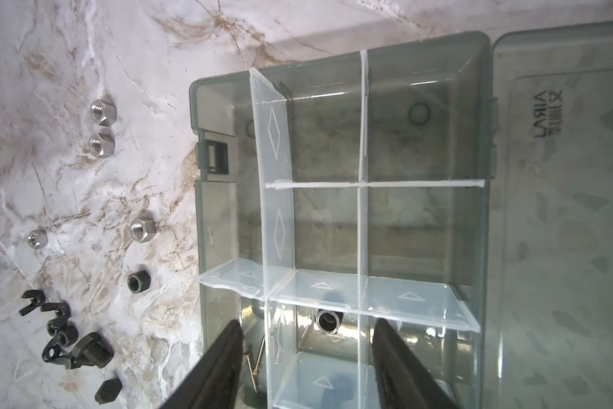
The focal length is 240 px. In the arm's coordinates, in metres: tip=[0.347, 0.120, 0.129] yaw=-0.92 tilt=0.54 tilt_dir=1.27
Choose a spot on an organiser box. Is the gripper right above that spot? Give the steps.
Organiser box: at (200, 223)
Going straight down, the gripper lands at: (349, 257)
Error right in the image ≈ -0.110 m
Error up in the image ≈ 0.030 m
Image right, in the arm's axes = (cos(yaw), sin(yaw)) = (cos(-0.92), sin(-0.92)) = (0.606, -0.796)
Image up, in the arm's axes = (-sin(yaw), cos(yaw)) = (0.796, 0.606)
Move = error right × image right + error up × image up = -0.110 × (0.606, -0.796) + 0.030 × (0.796, 0.606) = (-0.043, 0.106) m
Target = tip + move = (0.347, 0.120) + (-0.043, 0.106) = (0.304, 0.226) m
Distance to move = √((-0.043)² + 0.106²) = 0.114 m
Lined up (within 0.02 m)? 0.114 ≥ 0.02, so no
